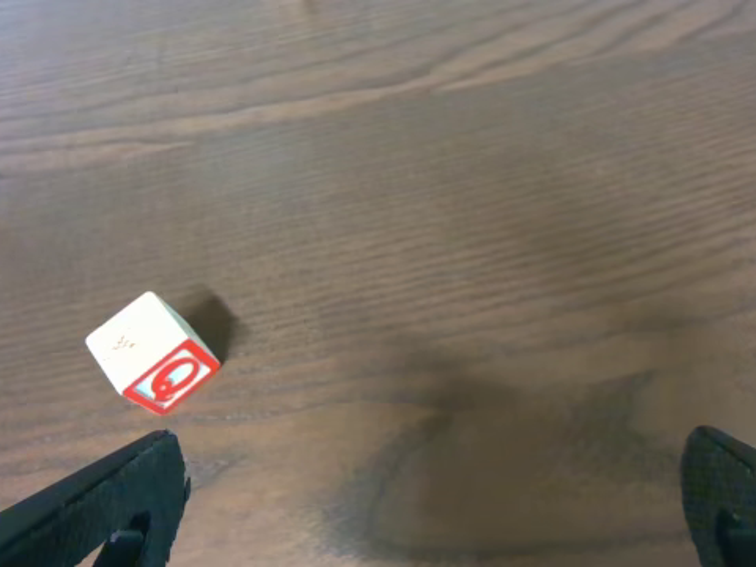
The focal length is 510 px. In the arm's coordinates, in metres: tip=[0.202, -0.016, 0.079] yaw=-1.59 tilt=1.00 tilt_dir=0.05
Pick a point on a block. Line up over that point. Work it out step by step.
Block: pixel (155, 359)
Where the gripper would land: (456, 531)
Error right in the image ≈ -0.108 m
Error up in the image ≈ 0.054 m
Image right, in the arm's axes = (cos(yaw), sin(yaw)) = (cos(-1.59), sin(-1.59)) = (-0.019, -1.000)
Image up, in the arm's axes = (-sin(yaw), cos(yaw)) = (1.000, -0.019)
Move = error right · image right + error up · image up = -0.108 · (-0.019, -1.000) + 0.054 · (1.000, -0.019) = (0.056, 0.107) m
New position = tip + move = (0.202, -0.016) + (0.056, 0.107) = (0.258, 0.091) m
Distance to move = √(0.056² + 0.107²) = 0.121 m
Lined up before the move (within 0.02 m)? 0.121 ≥ 0.02, so no
